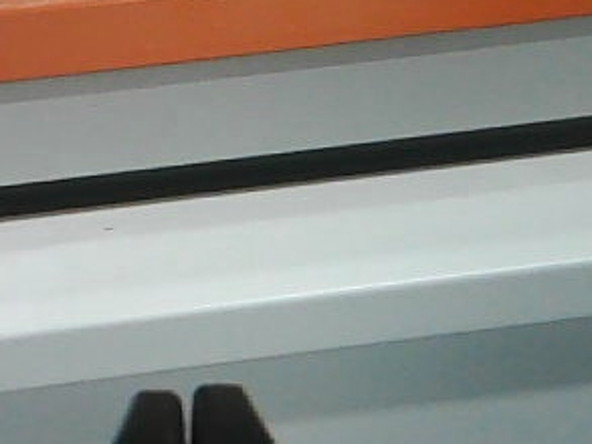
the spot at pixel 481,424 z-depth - 33cm.
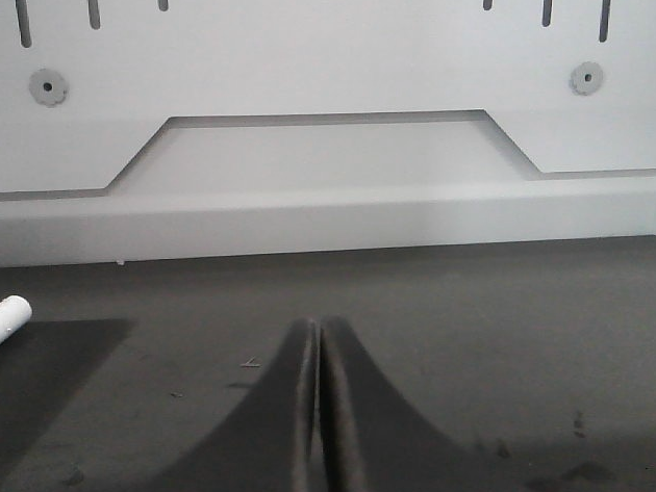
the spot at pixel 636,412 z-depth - 45cm.
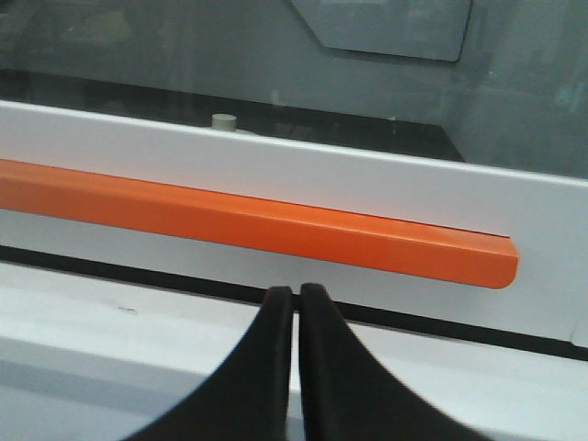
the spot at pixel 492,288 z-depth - 27cm.
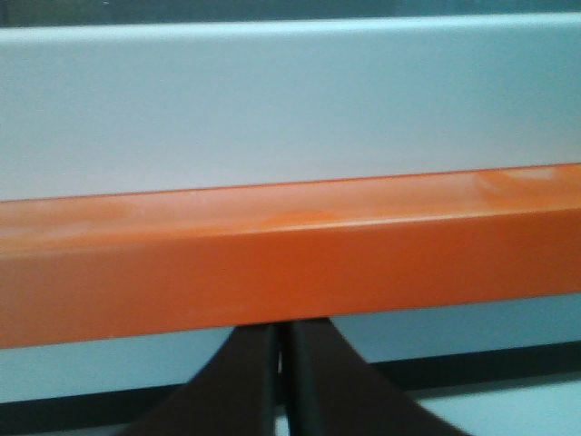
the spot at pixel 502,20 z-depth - 10cm.
